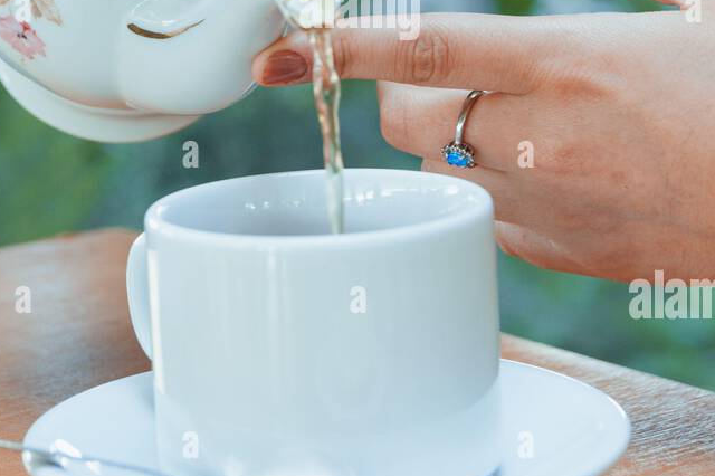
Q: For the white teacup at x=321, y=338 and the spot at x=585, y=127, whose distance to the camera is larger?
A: That would be the spot at x=585, y=127.
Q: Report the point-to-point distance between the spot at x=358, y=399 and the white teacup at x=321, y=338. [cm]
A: Straight line: 1.7cm.
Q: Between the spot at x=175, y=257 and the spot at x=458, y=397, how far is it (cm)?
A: Somewhere around 7.6cm.
